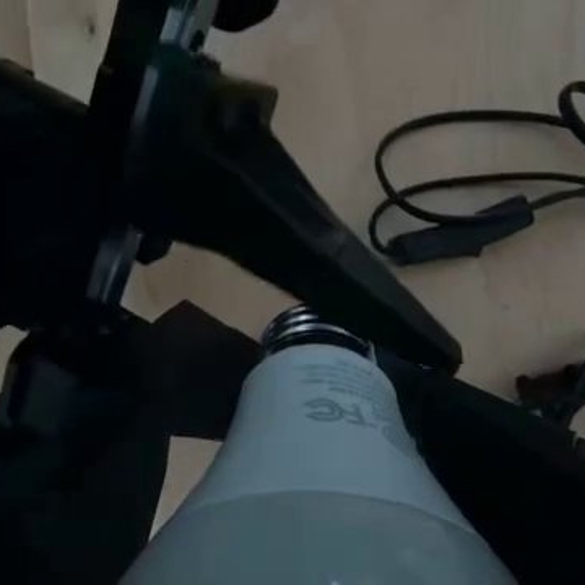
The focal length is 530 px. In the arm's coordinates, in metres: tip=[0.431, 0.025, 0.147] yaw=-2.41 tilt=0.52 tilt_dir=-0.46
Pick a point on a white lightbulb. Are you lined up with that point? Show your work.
White lightbulb: pixel (325, 447)
Going straight down, the gripper lands at: (293, 385)
Offset right in the image ≈ 0.009 m
Offset up in the image ≈ -0.007 m
Image right, in the arm's axes = (cos(yaw), sin(yaw)) = (cos(-2.41), sin(-2.41)) = (-0.744, -0.668)
Image up, in the arm's axes = (-sin(yaw), cos(yaw)) = (0.668, -0.744)
Move = offset right × image right + offset up × image up = 0.009 × (-0.744, -0.668) + (-0.007) × (0.668, -0.744) = (-0.011, -0.001) m
New position = tip + move = (0.431, 0.025) + (-0.011, -0.001) = (0.420, 0.024) m
Length of the move = √((-0.011)² + (-0.001)²) = 0.011 m
Lined up (within 0.02 m)? 0.011 < 0.02, so yes
